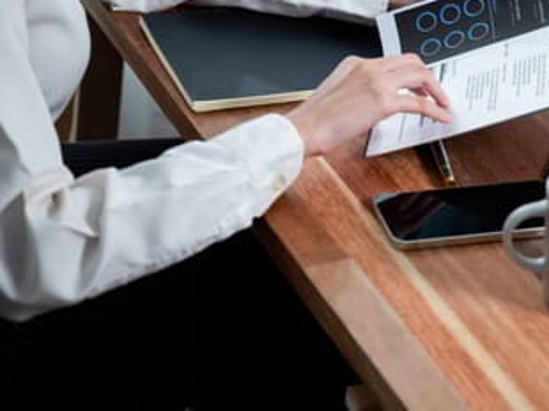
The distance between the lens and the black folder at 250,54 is 186.3 centimeters.
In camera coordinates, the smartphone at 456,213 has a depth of 168.6 centimeters.
